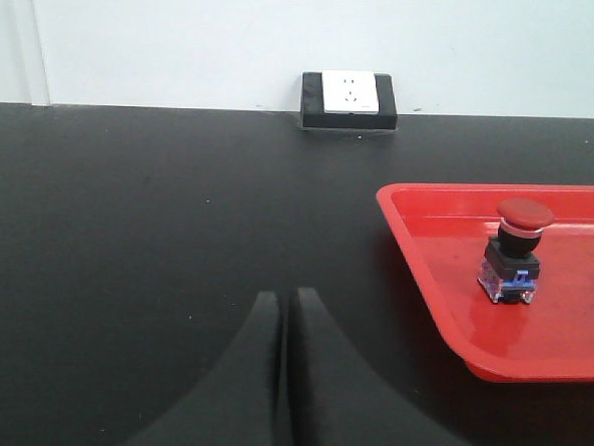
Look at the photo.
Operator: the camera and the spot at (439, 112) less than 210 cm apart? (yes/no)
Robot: yes
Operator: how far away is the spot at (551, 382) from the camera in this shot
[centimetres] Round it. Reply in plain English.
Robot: Seen from the camera, the spot at (551, 382) lies at a depth of 30 cm.
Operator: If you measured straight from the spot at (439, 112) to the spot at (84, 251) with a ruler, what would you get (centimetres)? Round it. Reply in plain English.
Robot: In the real scene, the spot at (439, 112) and the spot at (84, 251) are separated by 64 cm, point to point.
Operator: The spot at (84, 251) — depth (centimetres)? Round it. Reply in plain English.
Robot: Measured from the camera, the spot at (84, 251) is 44 cm away.
